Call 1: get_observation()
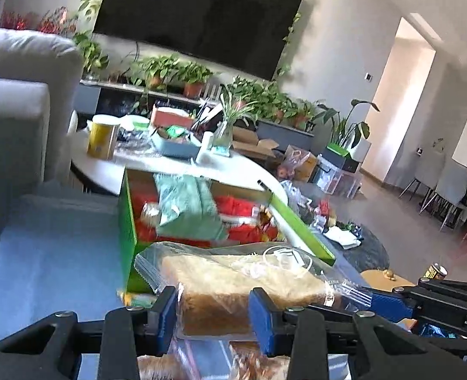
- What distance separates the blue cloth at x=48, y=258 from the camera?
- Around 0.32 meters.
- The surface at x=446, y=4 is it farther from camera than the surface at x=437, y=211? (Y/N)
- N
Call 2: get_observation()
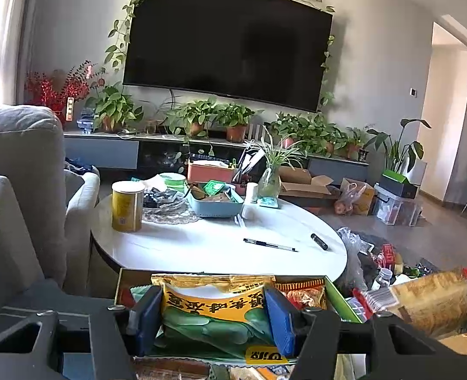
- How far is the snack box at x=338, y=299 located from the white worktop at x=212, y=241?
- Approximately 0.49 meters.
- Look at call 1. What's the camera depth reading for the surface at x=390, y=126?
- About 4.10 meters.
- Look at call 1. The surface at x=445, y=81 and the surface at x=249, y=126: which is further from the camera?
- It's the surface at x=445, y=81.
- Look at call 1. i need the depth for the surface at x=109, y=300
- 0.30 meters or so.
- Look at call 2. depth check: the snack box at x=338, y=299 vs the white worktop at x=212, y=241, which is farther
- The white worktop, by depth.
